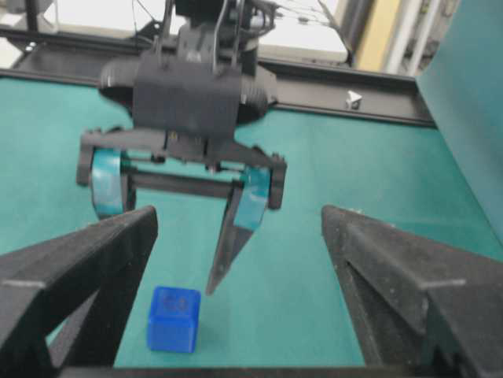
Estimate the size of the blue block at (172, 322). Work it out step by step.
True size ≈ 5.1 cm
Edges: (170, 351), (176, 288)
Size in the image = √((176 − 170)² + (351 − 288)²) = 63 px
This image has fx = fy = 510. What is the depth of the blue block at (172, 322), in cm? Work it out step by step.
Distance = focal length × true size / size in the image = 510 × 5.1 / 63 = 41.3 cm
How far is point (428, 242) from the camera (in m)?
0.110
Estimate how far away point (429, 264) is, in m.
0.096
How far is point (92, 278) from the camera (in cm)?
10.9
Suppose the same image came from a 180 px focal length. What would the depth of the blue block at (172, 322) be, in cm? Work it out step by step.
Distance = focal length × true size / size in the image = 180 × 5.1 / 63 = 14.6 cm
